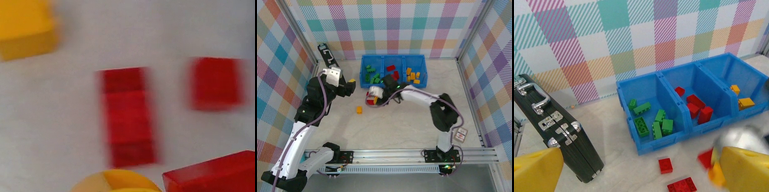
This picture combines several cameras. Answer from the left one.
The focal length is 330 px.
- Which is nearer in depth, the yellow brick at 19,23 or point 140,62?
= yellow brick at 19,23
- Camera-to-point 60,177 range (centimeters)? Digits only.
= 20.8
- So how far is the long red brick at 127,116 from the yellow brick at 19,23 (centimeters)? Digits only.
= 8.8
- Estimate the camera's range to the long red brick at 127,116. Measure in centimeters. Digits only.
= 20.4
